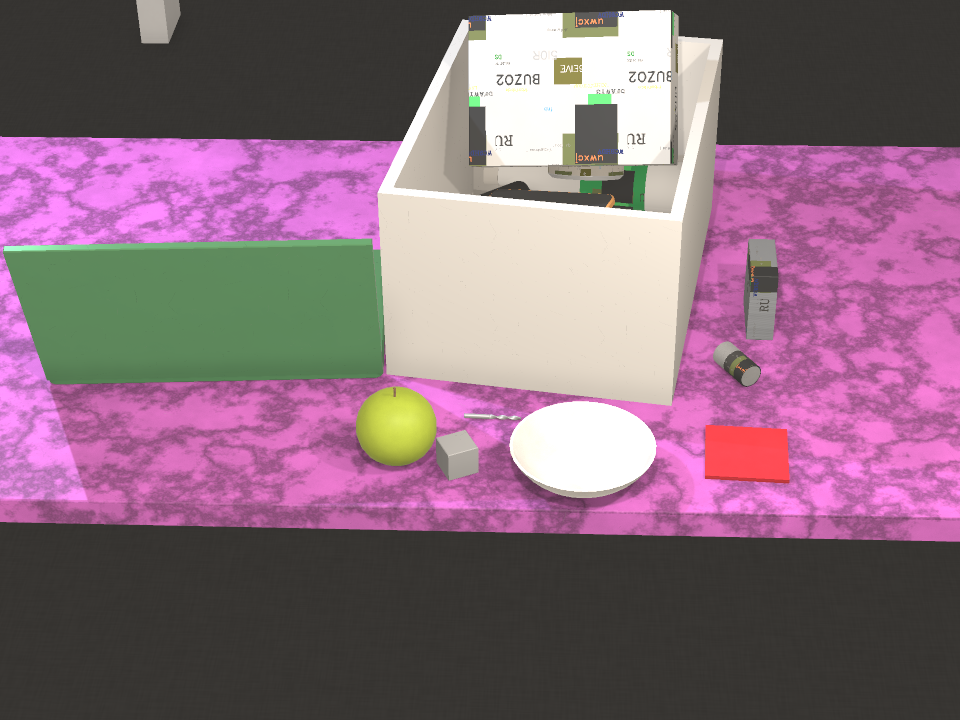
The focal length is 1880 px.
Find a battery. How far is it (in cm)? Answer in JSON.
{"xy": [737, 364], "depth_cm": 193.7}
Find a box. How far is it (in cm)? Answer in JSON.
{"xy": [760, 289], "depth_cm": 197.5}
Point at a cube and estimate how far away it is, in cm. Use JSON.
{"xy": [457, 455], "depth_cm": 181.0}
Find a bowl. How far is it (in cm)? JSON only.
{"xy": [582, 448], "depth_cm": 185.7}
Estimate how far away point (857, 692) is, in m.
2.696
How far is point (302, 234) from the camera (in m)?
2.201
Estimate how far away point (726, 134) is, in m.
4.053
